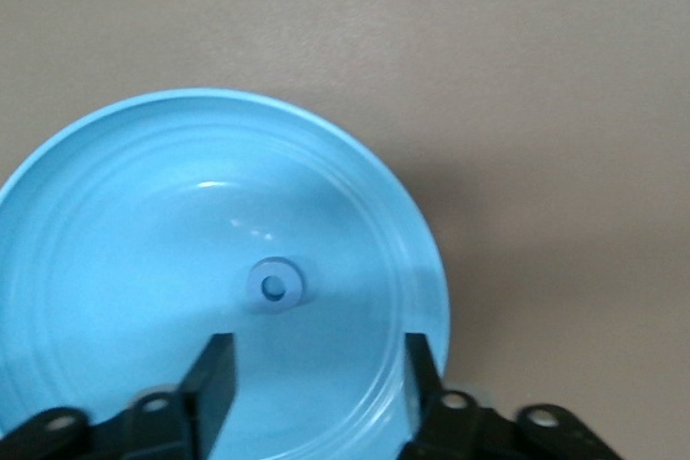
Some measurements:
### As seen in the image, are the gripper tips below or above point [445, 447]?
The gripper tips appear above point [445, 447] in the image.

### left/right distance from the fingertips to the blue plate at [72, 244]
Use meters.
The TCP must translate sideways to align with the blue plate at [72, 244], by 0.107 m to the left.

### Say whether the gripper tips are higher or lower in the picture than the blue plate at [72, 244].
The gripper tips are lower in the picture.

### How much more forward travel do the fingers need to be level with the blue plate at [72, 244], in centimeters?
Depth-wise, along the approach, the blue plate at [72, 244] lies in front of the fingers by 4.0 cm.

